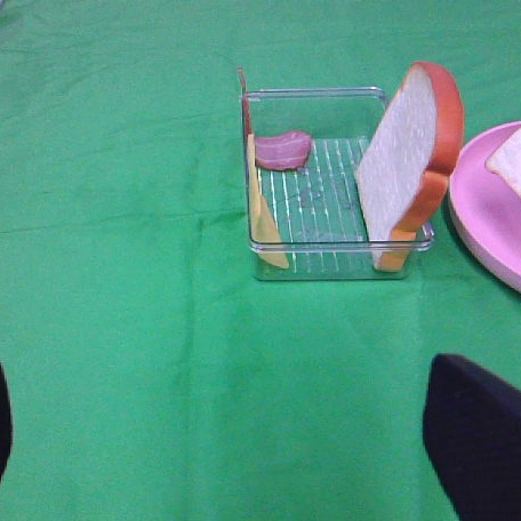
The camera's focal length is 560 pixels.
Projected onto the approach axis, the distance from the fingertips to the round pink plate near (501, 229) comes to 34.0 centimeters.
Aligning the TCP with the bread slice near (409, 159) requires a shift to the right.
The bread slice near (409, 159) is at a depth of 39.8 centimeters.
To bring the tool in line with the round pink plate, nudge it right.
